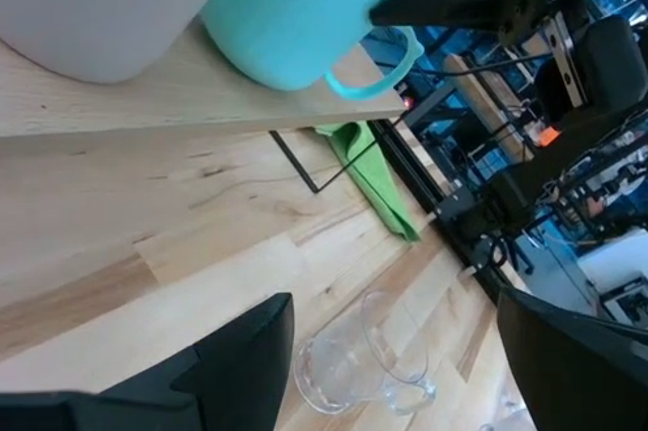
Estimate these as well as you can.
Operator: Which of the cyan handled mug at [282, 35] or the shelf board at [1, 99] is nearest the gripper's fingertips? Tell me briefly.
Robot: closer: the shelf board
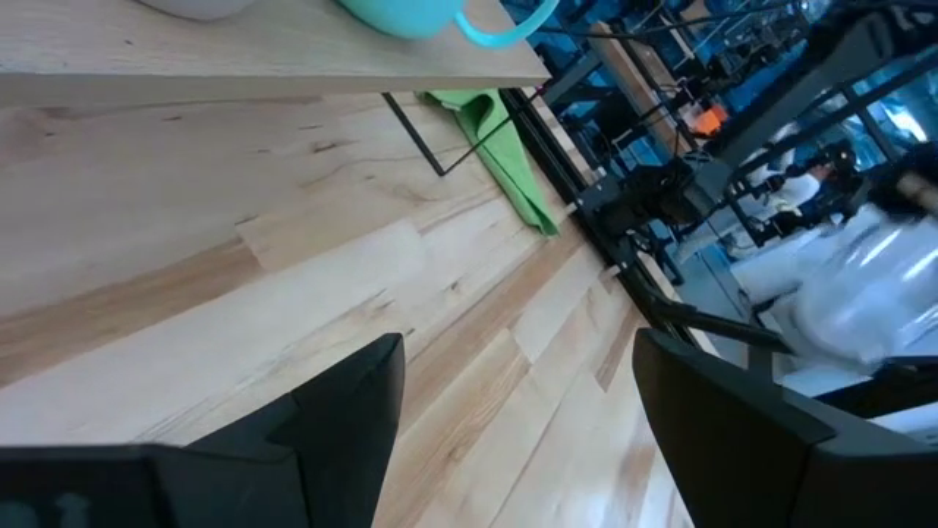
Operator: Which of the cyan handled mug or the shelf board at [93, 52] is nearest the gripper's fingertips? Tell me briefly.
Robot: closer: the shelf board
